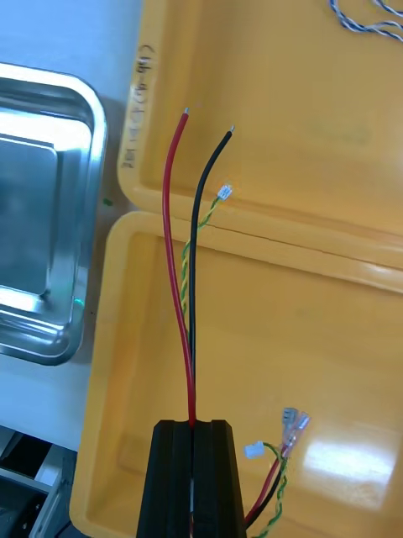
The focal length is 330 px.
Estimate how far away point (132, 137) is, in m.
0.221
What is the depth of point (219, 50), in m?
0.260
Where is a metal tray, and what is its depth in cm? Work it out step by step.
Location: (52, 143)
Edge pixels: (53, 72), (53, 364)
Span in pixels = 364 − 72 = 292 px
Real span ≈ 25.3 cm
Depth = focal length × real span ÷ span in pixels = 330 × 25.3 ÷ 292 = 28.6 cm
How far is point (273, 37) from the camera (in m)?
0.252
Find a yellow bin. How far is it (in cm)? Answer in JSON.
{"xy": [327, 171], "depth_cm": 26.6}
